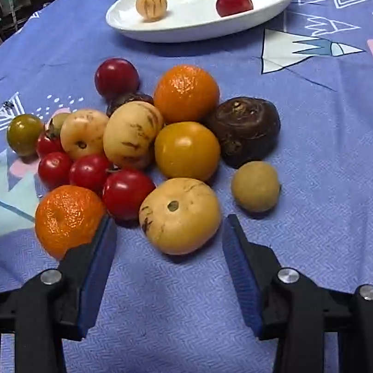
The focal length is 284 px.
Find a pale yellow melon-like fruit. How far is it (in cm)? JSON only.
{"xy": [181, 215], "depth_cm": 13.3}
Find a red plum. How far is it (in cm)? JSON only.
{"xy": [235, 3], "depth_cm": 26.2}
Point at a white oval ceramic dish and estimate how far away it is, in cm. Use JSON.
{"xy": [201, 2], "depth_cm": 36.6}
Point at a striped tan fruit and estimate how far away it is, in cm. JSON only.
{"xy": [152, 7], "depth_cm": 32.9}
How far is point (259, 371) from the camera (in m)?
0.09
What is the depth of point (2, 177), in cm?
22.7
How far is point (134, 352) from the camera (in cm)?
11.3
